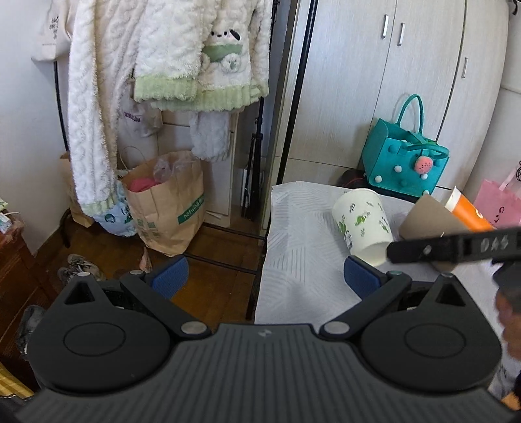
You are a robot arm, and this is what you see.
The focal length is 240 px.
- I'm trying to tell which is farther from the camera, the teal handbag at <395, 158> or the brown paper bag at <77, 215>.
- the brown paper bag
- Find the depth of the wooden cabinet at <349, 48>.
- 27.2 inches
